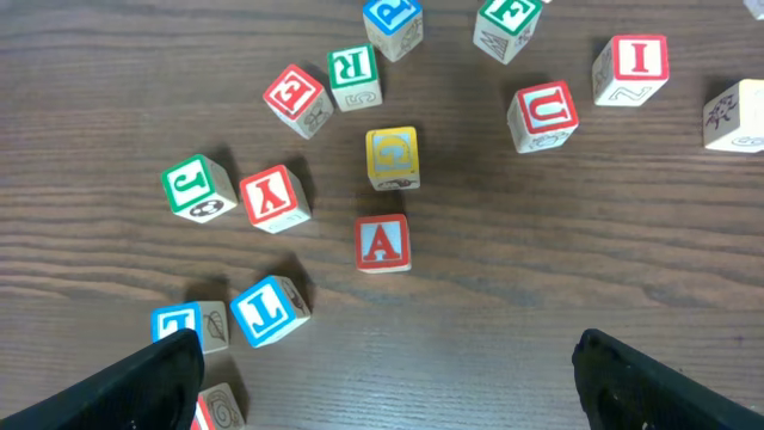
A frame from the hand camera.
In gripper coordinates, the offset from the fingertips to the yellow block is 0 inches right, 0 inches up and 6 inches forward.
